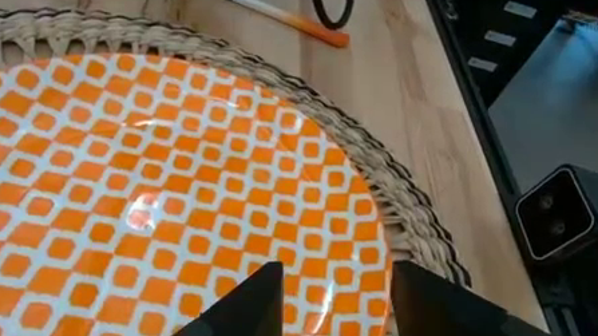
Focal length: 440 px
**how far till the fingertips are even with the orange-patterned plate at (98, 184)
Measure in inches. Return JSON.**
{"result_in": 3.7}

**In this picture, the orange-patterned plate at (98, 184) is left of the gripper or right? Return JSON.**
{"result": "left"}

